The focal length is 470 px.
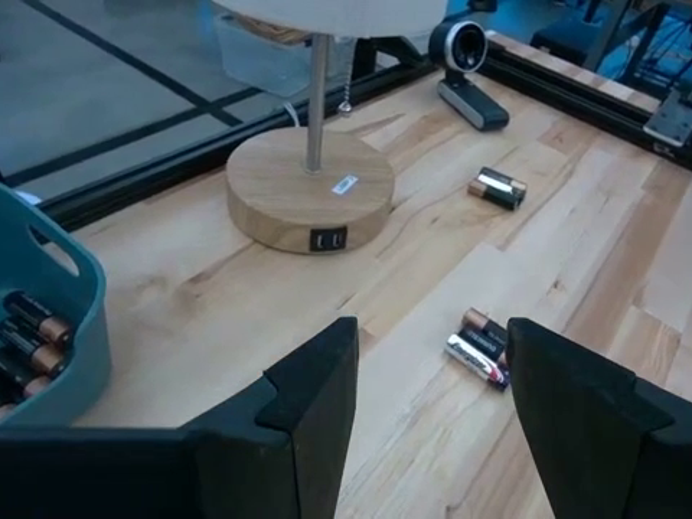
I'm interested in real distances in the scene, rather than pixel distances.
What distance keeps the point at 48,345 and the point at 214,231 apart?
0.451 ft

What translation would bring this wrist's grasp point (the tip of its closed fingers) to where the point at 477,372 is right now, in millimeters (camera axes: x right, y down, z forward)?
(67, 54, 193)

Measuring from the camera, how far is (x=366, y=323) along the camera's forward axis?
1.074 ft

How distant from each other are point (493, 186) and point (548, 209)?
2.46 inches

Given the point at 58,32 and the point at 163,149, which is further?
the point at 58,32

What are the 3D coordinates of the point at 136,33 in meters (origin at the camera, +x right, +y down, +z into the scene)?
(-1.128, -1.222, 2.634)

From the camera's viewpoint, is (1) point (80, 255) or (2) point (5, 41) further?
(2) point (5, 41)

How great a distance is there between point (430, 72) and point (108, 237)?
470 millimetres

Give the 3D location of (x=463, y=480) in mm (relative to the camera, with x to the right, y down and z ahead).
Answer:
(66, 124, 255)

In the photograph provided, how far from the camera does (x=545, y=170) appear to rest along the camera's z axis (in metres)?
0.50

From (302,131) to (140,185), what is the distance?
0.14 m

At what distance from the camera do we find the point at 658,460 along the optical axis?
5.1 cm

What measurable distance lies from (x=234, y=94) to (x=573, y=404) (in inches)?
95.50

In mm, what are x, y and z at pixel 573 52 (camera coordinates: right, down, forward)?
(949, -866, 1870)

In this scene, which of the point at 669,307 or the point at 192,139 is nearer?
the point at 669,307

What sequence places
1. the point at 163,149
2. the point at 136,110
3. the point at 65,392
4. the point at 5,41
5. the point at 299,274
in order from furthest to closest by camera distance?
the point at 5,41
the point at 136,110
the point at 163,149
the point at 299,274
the point at 65,392

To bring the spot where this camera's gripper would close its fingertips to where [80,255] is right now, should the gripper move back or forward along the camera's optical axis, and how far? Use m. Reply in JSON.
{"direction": "forward", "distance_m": 0.135}

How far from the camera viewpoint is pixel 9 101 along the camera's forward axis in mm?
2036

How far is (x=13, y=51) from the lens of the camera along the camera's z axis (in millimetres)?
2338

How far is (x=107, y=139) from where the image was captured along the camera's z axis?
1.92 meters

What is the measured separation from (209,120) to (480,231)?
192.2cm

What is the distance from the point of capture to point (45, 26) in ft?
8.40

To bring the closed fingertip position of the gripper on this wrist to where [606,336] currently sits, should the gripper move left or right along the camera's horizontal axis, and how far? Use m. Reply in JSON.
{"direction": "right", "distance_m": 0.179}

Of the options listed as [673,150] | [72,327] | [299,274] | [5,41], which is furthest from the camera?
[5,41]

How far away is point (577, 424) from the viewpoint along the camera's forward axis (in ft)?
0.23

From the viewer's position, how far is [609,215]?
1.486 ft

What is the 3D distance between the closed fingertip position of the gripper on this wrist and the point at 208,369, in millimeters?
215
